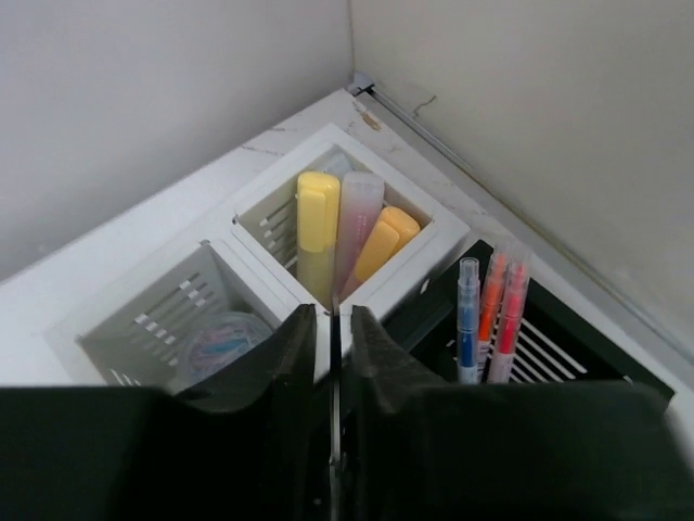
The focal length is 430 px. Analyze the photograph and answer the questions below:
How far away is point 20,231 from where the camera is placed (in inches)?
14.73

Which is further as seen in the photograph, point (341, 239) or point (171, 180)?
point (171, 180)

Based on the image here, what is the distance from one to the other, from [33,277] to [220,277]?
22.5 cm

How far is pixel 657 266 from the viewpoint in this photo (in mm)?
308

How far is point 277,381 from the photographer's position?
0.267ft

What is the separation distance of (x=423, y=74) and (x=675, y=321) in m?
0.30

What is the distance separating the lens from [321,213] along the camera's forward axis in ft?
0.77

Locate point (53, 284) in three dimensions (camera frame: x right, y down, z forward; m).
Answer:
(-0.249, 0.015, 0.353)

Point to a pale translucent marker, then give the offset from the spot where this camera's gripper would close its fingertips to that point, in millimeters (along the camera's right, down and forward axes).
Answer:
(356,221), offset (9, -41, 89)

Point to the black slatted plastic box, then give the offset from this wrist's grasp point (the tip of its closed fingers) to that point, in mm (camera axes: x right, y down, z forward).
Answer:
[586, 357], offset (115, 26, 45)

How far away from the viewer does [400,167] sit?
400mm

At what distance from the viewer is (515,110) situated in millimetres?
335

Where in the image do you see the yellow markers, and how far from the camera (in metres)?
(317,233), 0.243 metres

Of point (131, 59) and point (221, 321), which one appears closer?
point (221, 321)

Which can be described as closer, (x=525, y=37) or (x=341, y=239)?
(x=341, y=239)

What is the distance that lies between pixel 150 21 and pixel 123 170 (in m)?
0.14

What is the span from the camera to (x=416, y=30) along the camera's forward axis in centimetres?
37.4

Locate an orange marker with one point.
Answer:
(380, 244)

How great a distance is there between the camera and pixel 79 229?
40.7cm

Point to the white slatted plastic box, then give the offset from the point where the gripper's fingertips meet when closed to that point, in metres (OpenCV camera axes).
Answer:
(407, 183), offset (0.037, -0.061, 0.082)

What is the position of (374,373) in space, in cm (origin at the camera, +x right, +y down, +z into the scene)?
(0.5, 2.1, 8.5)

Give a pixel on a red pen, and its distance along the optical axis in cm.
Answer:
[512, 309], 19.5 cm

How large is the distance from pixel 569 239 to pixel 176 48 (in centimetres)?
37.2
